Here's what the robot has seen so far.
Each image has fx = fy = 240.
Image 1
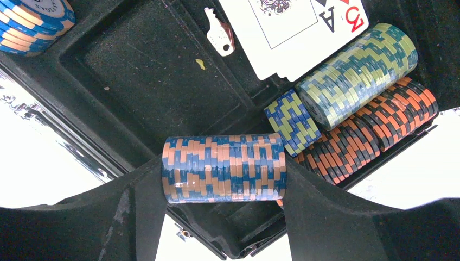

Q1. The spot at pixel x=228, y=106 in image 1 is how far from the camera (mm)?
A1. 174

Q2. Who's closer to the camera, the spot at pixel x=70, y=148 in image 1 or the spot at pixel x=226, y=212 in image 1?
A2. spot at pixel x=70, y=148 in image 1

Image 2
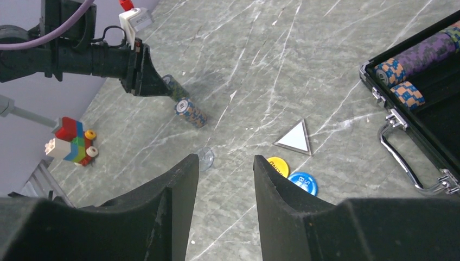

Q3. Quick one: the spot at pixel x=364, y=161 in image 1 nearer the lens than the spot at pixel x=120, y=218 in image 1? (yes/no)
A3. No.

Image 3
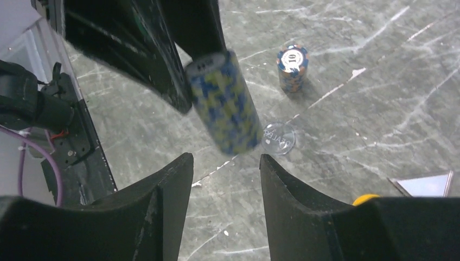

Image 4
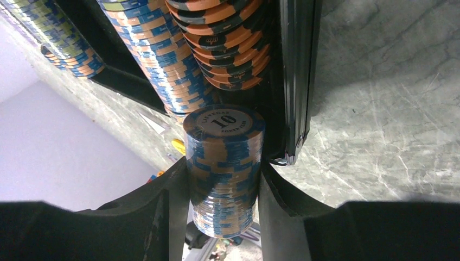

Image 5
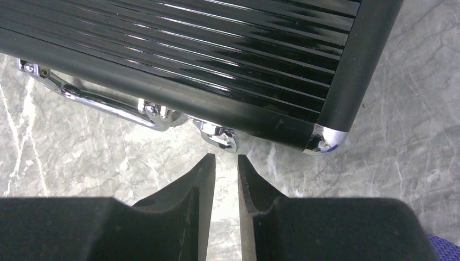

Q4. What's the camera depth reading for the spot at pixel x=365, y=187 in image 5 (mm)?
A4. 154

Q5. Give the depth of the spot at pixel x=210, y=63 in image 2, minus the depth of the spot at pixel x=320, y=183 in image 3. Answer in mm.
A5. 265

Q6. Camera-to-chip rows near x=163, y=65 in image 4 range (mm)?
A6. 115

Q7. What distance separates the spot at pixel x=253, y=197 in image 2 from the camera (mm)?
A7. 401

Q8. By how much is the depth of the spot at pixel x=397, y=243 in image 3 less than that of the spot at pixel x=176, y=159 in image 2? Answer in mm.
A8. 480

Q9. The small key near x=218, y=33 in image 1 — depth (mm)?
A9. 153

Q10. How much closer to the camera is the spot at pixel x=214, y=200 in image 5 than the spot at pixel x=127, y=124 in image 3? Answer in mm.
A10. 242

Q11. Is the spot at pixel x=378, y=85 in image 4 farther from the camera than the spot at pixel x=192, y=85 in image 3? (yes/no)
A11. No.

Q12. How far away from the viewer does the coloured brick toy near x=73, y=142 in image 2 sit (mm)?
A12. 622

